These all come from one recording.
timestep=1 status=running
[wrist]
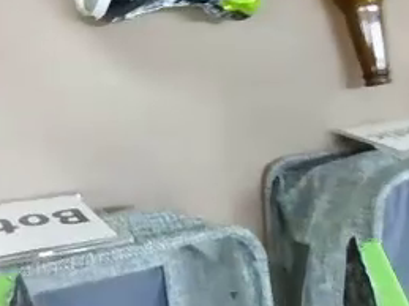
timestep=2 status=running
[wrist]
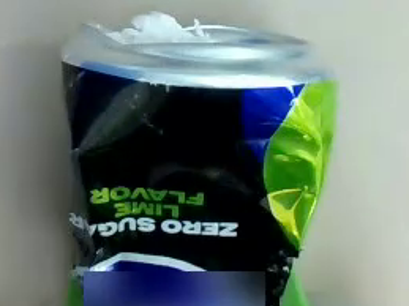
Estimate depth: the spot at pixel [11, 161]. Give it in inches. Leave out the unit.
5.8
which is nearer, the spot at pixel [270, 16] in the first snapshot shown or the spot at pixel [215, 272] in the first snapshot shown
spot at pixel [215, 272] in the first snapshot shown
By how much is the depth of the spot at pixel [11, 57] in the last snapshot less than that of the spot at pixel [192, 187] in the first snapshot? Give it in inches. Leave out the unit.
11.0
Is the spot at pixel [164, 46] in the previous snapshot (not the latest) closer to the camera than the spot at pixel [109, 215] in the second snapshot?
No
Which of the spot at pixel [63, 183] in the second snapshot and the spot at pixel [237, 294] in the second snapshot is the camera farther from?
spot at pixel [63, 183] in the second snapshot
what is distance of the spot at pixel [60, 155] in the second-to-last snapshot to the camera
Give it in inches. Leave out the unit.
14.5
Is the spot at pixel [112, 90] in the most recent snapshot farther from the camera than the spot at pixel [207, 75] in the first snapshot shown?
No
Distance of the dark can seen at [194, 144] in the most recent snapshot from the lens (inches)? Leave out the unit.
3.9
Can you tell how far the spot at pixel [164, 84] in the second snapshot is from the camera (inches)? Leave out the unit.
3.7
